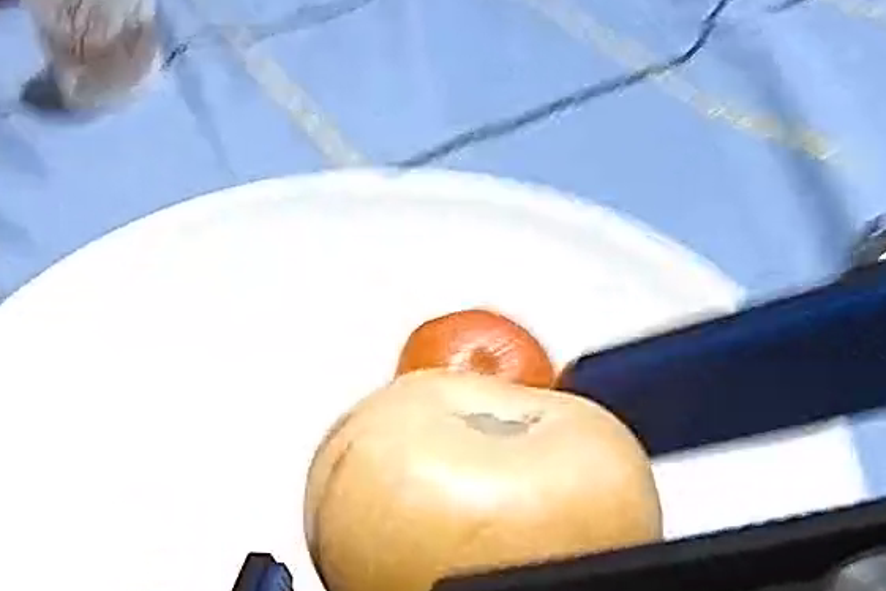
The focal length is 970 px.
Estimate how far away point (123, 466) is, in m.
0.27
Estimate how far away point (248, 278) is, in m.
0.31
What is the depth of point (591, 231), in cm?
29.7
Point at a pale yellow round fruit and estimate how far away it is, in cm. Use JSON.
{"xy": [452, 473], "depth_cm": 10.1}
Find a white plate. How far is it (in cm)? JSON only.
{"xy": [100, 451], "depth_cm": 26.9}
